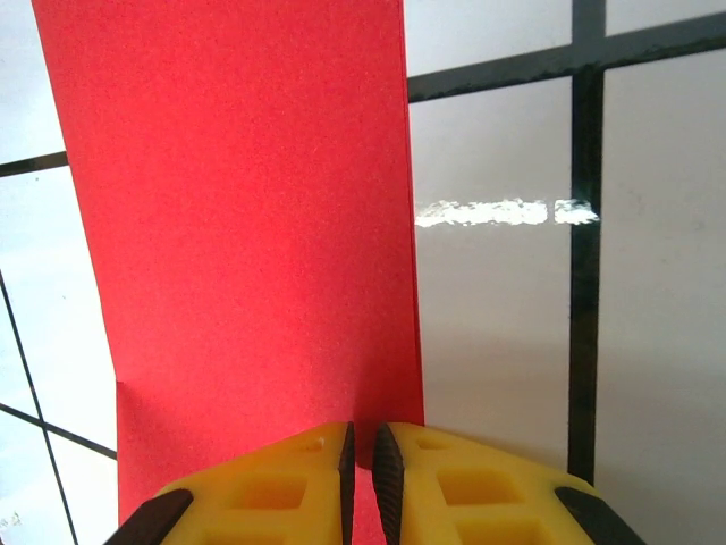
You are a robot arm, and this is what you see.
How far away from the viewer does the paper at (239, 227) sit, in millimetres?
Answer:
Around 97 mm.
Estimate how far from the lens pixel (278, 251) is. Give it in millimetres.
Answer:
Around 93 mm.
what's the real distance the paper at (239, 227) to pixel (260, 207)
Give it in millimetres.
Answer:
Around 8 mm.
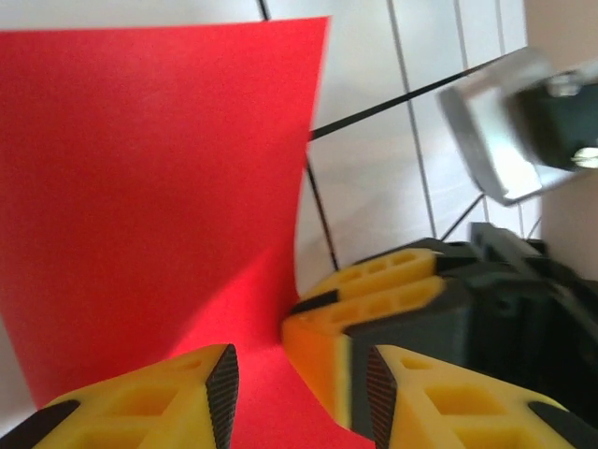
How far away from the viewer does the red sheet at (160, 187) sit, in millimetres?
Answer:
Around 112 mm.
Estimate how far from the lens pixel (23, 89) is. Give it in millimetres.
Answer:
Around 86 mm.
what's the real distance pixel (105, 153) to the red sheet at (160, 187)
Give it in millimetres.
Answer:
Around 18 mm.
